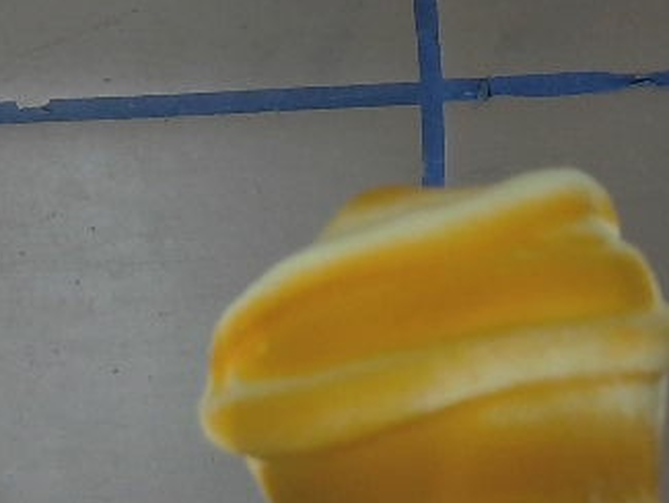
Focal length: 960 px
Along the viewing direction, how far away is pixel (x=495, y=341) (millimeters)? 110 millimeters
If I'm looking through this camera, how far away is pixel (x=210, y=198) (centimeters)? 44.5 centimeters
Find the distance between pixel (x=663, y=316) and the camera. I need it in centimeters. 11.4 centimeters
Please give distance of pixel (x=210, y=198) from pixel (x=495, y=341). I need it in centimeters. 34.5 centimeters
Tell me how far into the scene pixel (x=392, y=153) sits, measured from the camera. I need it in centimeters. 43.1 centimeters
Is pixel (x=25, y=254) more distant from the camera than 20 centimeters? Yes
